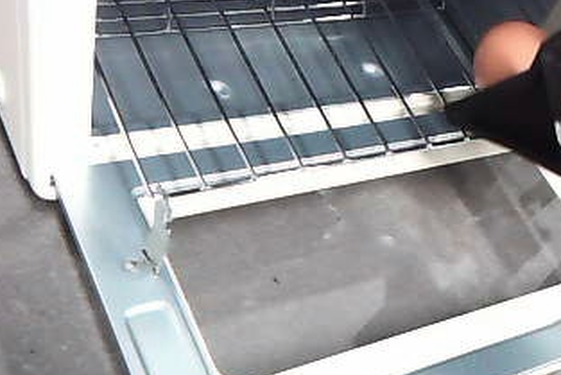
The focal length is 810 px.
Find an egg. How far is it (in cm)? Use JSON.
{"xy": [509, 47], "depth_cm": 42.8}
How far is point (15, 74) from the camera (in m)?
0.322
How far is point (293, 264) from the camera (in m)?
0.424
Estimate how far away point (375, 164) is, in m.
0.439
